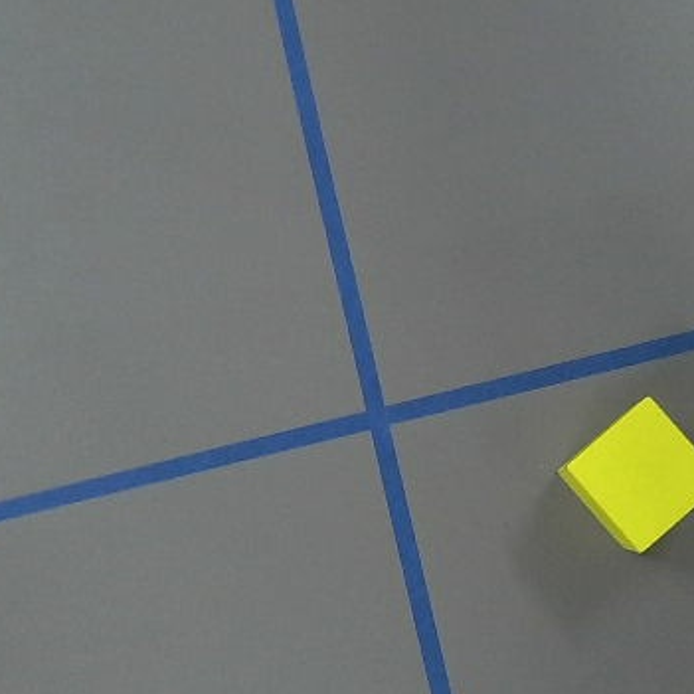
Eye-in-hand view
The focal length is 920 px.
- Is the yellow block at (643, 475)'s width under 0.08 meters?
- yes
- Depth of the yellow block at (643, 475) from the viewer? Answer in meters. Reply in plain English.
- 0.414 meters.
